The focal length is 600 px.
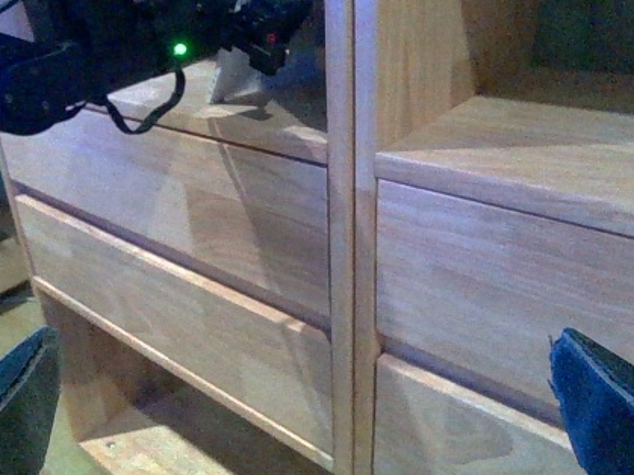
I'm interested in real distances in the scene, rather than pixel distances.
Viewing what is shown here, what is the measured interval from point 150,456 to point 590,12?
953 millimetres

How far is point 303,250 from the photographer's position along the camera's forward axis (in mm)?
495

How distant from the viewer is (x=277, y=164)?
18.55 inches

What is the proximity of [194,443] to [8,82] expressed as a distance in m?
0.891

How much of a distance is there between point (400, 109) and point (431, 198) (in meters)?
0.069

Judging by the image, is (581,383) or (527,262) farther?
(527,262)

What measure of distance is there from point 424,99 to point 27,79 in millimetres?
274

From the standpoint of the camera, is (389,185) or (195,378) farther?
(195,378)

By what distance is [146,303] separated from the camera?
70.0cm

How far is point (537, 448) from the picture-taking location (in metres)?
0.437

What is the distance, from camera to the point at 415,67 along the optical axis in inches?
16.81

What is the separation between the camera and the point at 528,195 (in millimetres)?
364

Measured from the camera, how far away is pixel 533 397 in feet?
1.384

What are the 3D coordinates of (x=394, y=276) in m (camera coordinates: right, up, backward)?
(0.056, -0.028, -0.451)

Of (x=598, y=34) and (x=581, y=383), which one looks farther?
(x=598, y=34)

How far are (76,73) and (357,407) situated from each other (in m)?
0.360

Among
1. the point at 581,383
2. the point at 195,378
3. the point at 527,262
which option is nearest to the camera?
the point at 581,383

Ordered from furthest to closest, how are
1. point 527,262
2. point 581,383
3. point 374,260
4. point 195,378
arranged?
point 195,378, point 374,260, point 527,262, point 581,383

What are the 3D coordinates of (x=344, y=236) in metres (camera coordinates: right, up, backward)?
(0.020, 0.001, -0.459)

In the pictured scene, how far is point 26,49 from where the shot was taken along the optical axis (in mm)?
338

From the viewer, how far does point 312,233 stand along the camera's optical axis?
0.480 m

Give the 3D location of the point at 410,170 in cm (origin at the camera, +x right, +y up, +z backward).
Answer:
(6.1, 4.5, -40.5)

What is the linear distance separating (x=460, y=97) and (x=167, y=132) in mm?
258
